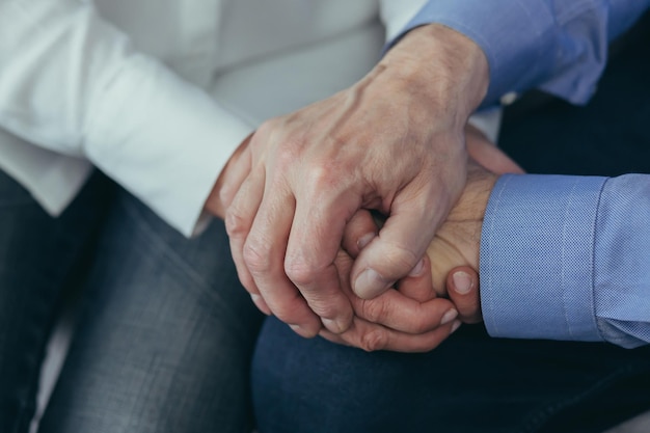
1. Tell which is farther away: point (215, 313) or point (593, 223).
point (215, 313)
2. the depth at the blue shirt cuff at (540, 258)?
28.6 inches
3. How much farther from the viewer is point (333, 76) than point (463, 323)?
5.9 inches
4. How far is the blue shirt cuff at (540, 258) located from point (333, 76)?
11.0 inches
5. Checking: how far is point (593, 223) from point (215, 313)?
11.6 inches
